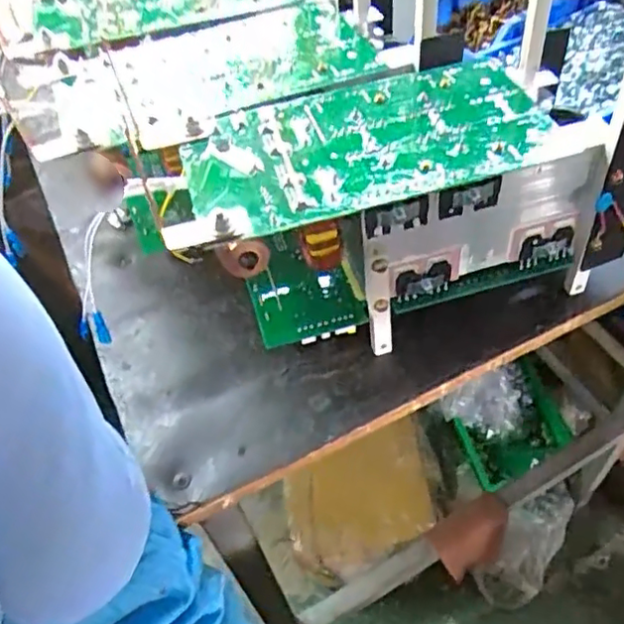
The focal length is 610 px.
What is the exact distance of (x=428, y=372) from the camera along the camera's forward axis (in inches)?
16.75

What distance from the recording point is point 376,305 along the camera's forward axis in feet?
1.294

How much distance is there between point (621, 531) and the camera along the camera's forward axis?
1064 mm

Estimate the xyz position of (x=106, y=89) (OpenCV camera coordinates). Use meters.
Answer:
(-0.144, -0.156, 0.448)

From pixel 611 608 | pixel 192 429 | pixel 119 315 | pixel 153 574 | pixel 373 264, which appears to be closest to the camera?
pixel 153 574

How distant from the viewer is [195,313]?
0.481 metres

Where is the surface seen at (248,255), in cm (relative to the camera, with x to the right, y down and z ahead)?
(-3.7, -3.3, 36.7)

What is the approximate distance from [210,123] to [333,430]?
0.212 m

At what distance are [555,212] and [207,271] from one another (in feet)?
0.875

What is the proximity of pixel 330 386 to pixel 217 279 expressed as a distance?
13.8 centimetres

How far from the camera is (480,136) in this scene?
372 millimetres

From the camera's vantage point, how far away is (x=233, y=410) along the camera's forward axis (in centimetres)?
42.0

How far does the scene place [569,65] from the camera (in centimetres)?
55.9

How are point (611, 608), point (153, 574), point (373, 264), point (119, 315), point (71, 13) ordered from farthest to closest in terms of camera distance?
point (611, 608) → point (71, 13) → point (119, 315) → point (373, 264) → point (153, 574)

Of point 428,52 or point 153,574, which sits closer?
point 153,574

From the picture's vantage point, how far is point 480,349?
43.8 cm

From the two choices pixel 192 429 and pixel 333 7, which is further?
pixel 333 7

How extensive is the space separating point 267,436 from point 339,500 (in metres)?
0.666

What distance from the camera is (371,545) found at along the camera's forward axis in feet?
3.051

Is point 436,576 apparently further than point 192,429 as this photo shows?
Yes

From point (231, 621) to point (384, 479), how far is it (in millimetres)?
694

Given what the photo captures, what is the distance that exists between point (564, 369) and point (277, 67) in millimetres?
720

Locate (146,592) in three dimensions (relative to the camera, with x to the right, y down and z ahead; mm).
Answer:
(-87, 148, 324)
